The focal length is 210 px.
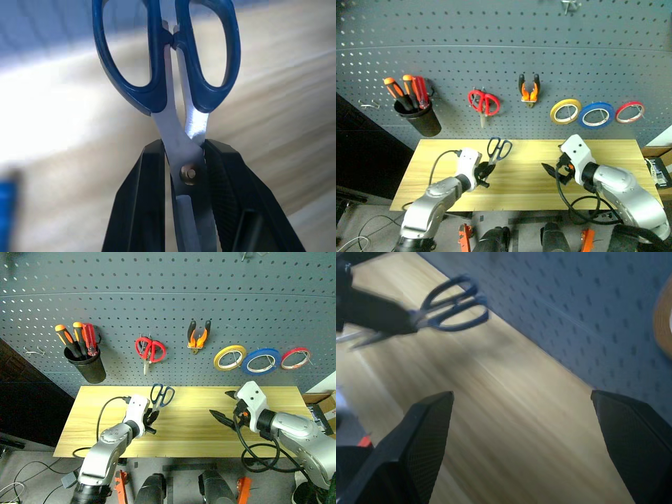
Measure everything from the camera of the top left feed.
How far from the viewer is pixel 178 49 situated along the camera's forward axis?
0.099 m

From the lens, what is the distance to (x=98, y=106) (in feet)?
0.631

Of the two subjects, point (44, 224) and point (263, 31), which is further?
point (263, 31)

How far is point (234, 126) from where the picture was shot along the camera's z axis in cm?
20.6

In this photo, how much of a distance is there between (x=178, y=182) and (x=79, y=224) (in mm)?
114

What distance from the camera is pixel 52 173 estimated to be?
0.167 m

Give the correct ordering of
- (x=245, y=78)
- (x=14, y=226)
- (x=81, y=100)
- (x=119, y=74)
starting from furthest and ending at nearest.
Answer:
1. (x=245, y=78)
2. (x=81, y=100)
3. (x=14, y=226)
4. (x=119, y=74)

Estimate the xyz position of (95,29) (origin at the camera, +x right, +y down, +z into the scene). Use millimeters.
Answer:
(-31, -43, 90)

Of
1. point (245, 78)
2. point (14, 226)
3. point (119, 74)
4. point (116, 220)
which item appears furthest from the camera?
point (245, 78)

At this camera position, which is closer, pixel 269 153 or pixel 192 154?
pixel 192 154

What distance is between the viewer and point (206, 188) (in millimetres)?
88

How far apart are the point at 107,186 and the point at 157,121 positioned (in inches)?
4.12

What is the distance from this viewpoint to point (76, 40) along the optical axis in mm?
209

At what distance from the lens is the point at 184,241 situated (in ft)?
0.269

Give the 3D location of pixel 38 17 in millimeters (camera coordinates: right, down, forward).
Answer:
(-111, -95, 176)

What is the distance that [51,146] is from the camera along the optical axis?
0.572 feet

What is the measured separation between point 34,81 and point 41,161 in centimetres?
7.7

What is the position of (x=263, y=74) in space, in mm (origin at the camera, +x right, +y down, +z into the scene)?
(109, -59, 234)

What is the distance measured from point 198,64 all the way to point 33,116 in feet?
0.519

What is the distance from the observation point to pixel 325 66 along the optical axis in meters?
0.255

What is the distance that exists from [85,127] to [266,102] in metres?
0.184

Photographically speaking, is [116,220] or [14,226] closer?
[116,220]
